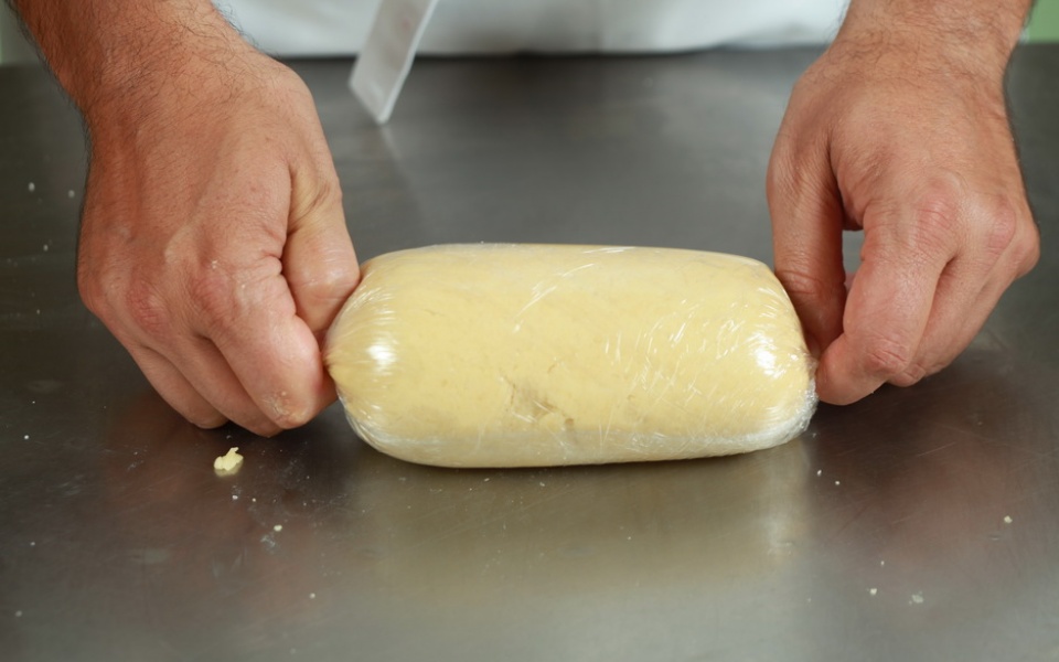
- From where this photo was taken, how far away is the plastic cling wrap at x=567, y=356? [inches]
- 22.4 inches
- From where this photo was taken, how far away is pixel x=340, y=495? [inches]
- 22.7 inches
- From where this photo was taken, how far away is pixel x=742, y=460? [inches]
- 23.4 inches
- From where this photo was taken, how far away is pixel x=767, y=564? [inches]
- 21.5 inches
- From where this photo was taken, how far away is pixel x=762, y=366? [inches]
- 22.5 inches
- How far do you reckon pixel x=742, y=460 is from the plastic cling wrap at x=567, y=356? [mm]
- 77 millimeters
